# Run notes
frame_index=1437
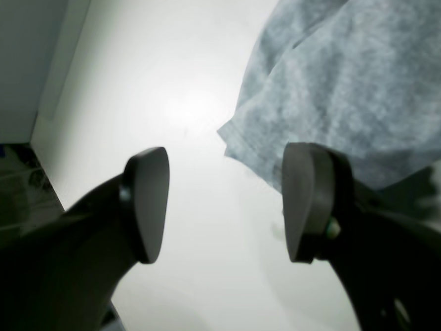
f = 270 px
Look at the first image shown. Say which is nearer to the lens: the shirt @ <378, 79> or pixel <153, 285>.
shirt @ <378, 79>
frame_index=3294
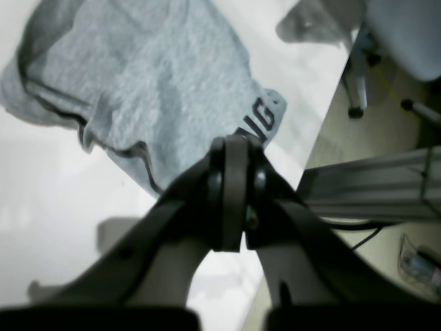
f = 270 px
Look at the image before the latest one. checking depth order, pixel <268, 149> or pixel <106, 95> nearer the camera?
pixel <268, 149>
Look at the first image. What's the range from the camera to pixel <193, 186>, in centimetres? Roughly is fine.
37
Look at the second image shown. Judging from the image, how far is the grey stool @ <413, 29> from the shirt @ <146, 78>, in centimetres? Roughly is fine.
108
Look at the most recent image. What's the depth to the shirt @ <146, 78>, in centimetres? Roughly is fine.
27
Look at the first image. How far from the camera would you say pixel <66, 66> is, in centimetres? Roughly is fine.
55
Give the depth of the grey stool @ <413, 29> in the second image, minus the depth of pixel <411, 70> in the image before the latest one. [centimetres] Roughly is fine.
78
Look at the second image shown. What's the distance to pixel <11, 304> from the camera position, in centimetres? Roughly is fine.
21
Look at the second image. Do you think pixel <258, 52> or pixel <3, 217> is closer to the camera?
pixel <3, 217>
